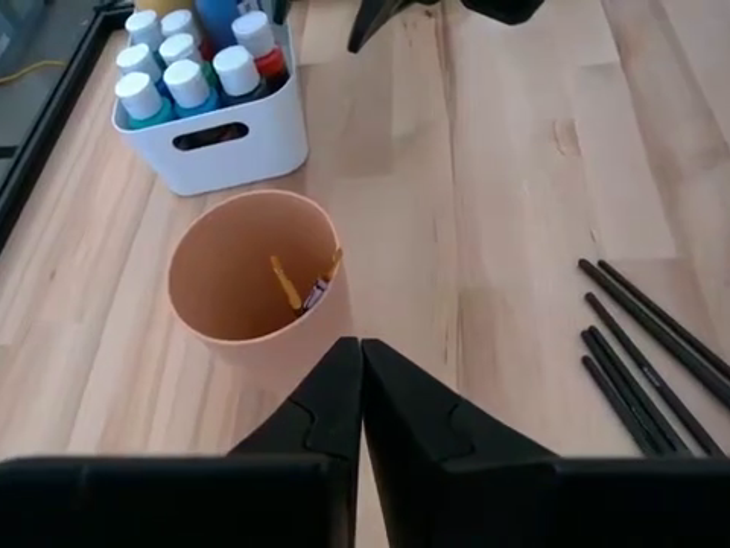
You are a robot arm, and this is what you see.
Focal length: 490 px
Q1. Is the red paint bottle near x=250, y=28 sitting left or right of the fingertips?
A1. left

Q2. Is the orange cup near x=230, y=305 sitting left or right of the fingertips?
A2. left

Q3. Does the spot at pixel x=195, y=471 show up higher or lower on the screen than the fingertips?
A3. lower

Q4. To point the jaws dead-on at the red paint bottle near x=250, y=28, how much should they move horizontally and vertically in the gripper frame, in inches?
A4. left by 2.3in, then up by 4.1in

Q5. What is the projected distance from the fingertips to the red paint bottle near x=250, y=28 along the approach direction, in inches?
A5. 11.4in

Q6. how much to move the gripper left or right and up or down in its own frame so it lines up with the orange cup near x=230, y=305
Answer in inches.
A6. left by 2.1in, then down by 1.6in

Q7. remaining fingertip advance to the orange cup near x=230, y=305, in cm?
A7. 13.1cm

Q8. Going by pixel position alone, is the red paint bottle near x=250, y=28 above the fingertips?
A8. yes

